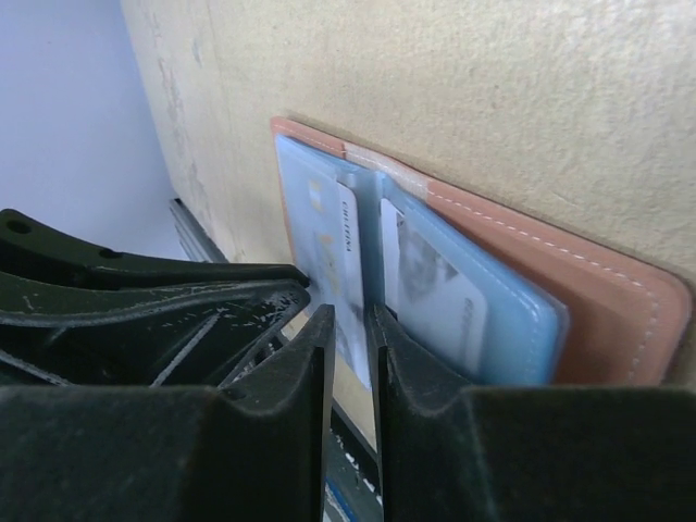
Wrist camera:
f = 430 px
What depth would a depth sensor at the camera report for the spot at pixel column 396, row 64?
10.8 centimetres.
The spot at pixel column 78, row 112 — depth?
54.1 centimetres.
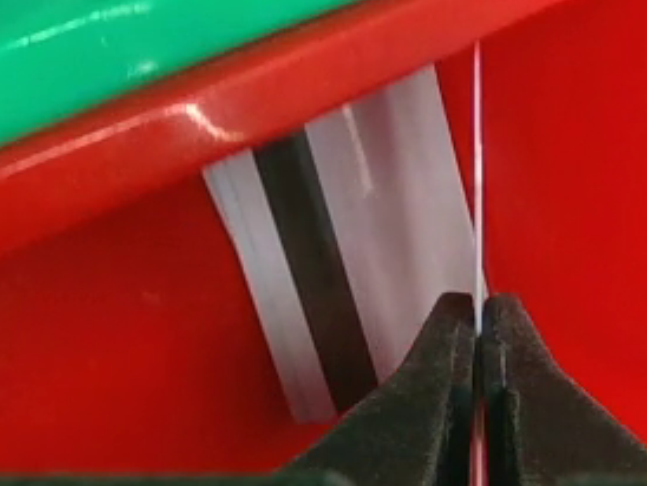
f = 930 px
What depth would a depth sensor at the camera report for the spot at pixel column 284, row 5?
11.1 centimetres.
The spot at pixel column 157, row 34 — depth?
10.4 centimetres.
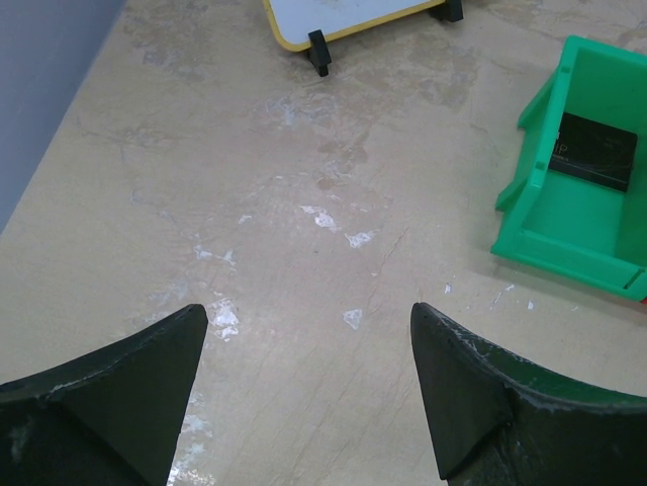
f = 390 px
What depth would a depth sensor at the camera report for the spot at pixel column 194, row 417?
31.6 centimetres.
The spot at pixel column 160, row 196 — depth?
37.0 centimetres.
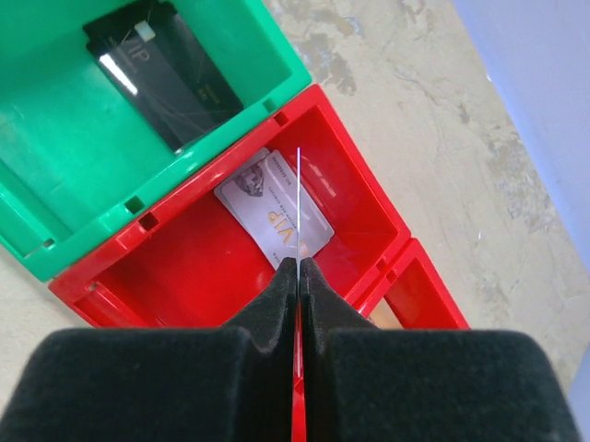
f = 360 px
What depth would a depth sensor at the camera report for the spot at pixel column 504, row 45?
39.3 centimetres.
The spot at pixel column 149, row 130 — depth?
23.8 centimetres.
